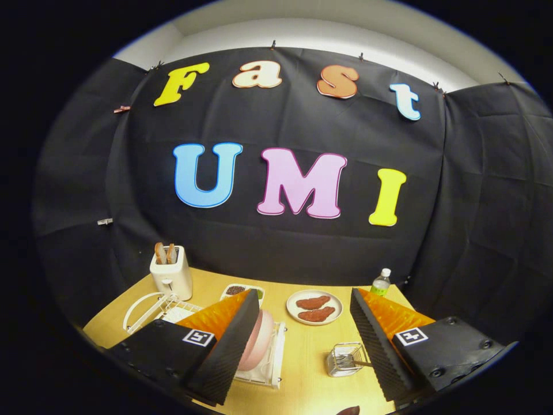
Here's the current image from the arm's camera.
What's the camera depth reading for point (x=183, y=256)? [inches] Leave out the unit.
24.1
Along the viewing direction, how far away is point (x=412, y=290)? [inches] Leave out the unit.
32.2
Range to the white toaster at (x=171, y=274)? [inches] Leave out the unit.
19.5
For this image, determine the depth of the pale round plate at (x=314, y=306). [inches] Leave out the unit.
21.7
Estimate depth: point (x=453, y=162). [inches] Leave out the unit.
25.2
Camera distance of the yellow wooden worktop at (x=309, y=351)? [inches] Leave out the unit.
14.1
